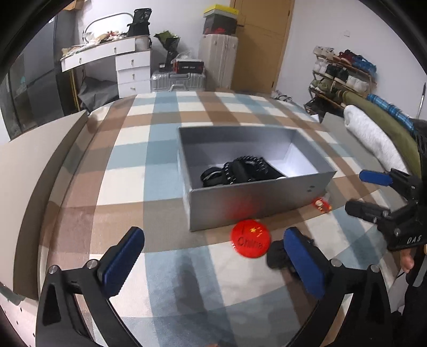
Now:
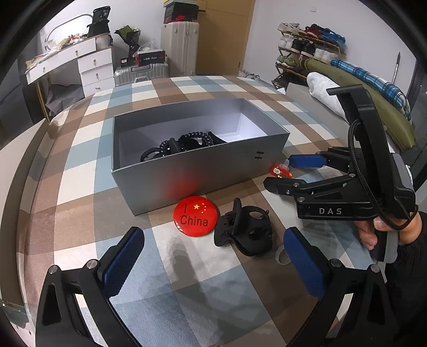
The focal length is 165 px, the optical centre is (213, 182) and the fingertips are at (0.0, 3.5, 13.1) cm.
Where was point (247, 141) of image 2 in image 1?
[305, 176]
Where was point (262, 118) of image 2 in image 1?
[313, 153]
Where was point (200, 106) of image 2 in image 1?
[255, 132]
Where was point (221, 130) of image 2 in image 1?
[271, 156]
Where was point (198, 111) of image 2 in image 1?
[254, 137]
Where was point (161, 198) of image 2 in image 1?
[222, 219]
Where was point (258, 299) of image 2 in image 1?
[298, 325]
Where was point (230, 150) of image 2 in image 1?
[290, 183]
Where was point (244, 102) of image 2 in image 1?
[295, 134]
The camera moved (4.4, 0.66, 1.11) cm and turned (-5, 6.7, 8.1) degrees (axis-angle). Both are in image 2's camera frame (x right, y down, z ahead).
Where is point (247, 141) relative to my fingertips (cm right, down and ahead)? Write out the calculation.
Match in image 1: (305, 176)
Lens distortion: too large to triangulate
Estimated depth: about 14.7 cm
Right of the camera: about 3.1 cm
Down from the camera: about -3.8 cm
Offset = (right, down, depth) - fingertips = (3.1, -3.8, 14.7) - (0.0, 3.5, 13.1) = (3.1, -7.3, 1.6) cm
Would the fingertips close on that exact spot? no
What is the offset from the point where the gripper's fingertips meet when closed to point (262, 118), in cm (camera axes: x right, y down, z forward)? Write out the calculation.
Match in image 1: (313, 153)
Lens distortion: too large to triangulate
Estimated depth: about 20.2 cm
Right of the camera: about 6.6 cm
Down from the camera: about -8.6 cm
Offset = (right, down, depth) - fingertips = (6.6, -8.6, 20.2) - (0.0, 3.5, 13.1) = (6.6, -12.1, 7.1) cm
Would the fingertips close on that exact spot? no
